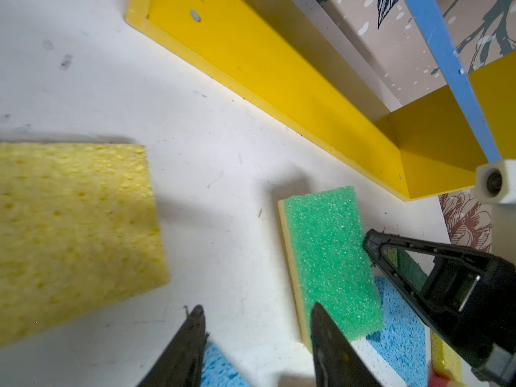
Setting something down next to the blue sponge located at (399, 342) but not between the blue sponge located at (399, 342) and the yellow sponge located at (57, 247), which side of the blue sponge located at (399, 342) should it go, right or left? Right.
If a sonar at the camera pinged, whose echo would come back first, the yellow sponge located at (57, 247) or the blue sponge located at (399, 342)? The yellow sponge.
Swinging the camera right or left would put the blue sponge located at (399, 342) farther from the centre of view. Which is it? Left.
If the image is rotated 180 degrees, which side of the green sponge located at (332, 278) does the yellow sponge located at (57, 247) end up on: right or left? Right.
